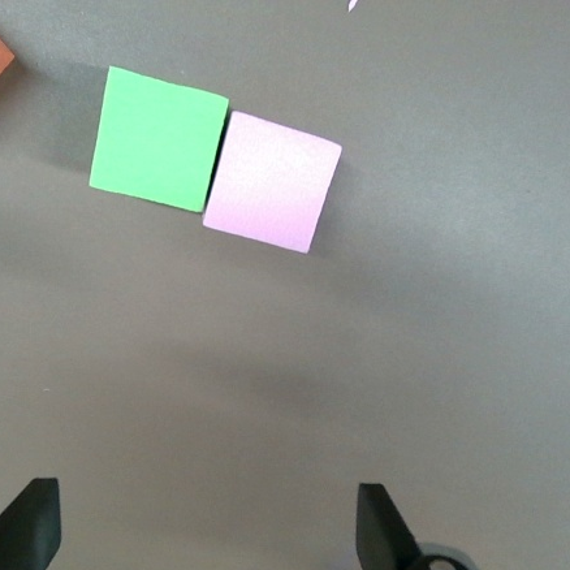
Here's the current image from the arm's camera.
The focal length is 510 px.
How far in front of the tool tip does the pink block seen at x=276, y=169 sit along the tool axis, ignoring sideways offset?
111 mm
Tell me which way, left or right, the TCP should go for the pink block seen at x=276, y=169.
Right
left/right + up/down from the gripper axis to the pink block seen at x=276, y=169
29 mm right / 130 mm up
